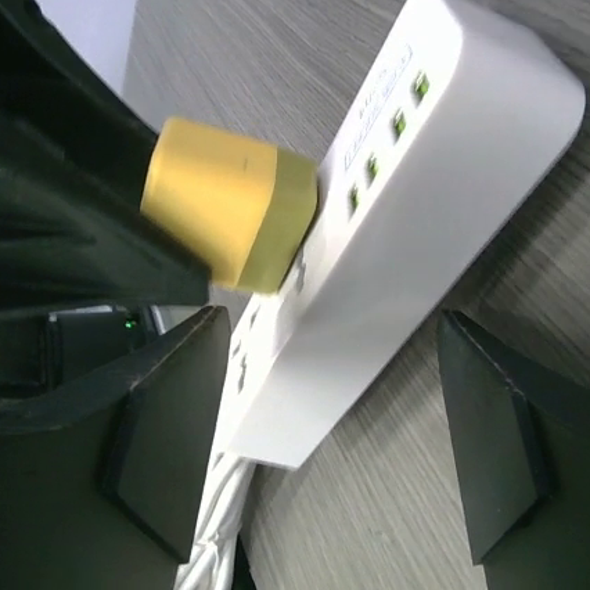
The gap from the gripper tips to the yellow plug is around 4.3 cm.
